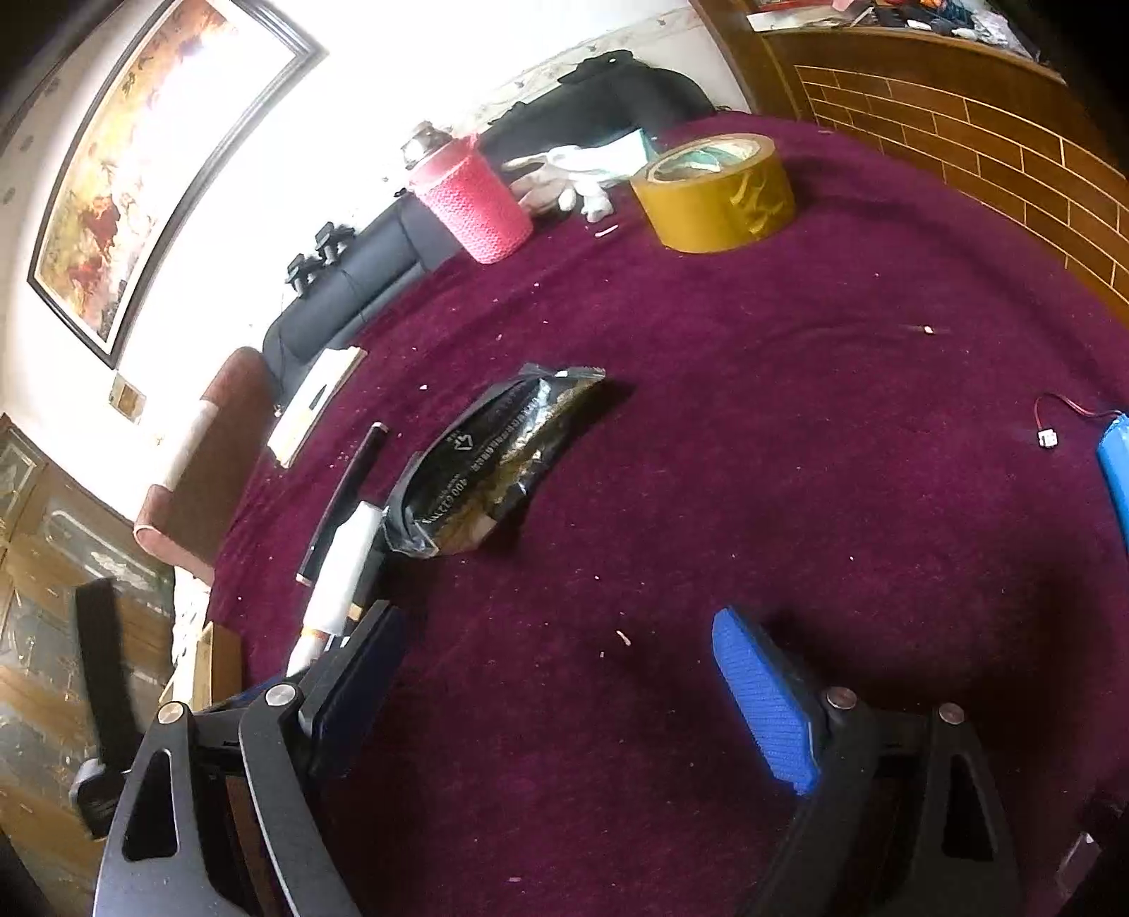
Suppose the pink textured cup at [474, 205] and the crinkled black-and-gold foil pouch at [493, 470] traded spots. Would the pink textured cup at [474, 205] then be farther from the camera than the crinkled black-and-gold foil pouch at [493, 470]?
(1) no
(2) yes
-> (1) no
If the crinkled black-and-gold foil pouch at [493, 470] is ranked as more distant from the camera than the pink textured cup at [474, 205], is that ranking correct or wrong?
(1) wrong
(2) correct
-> (1) wrong
